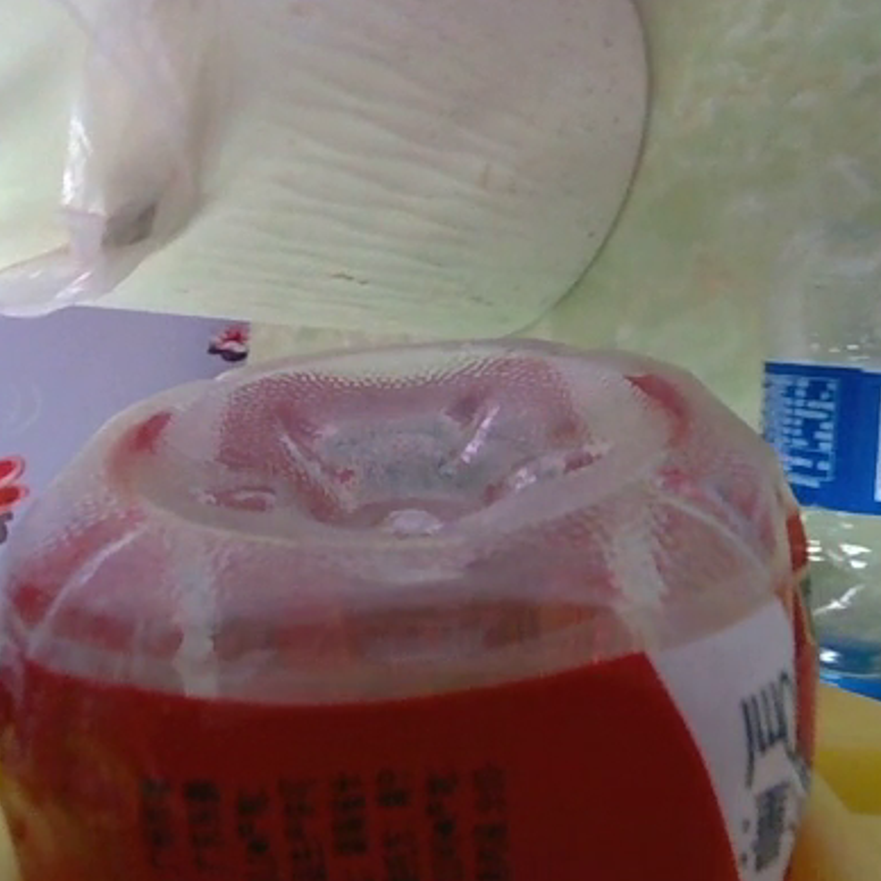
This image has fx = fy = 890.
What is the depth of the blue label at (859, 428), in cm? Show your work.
Real size ≈ 4.1 cm
Edges: (855, 511), (863, 371)
Apparent size = √((863 - 855)² + (511 - 371)²) = 140 px
Depth = focal length · real size / apparent size = 890 · 4.1 / 140 = 26.1 cm
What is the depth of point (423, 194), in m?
0.361
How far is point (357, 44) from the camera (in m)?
0.320
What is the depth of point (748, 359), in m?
0.352
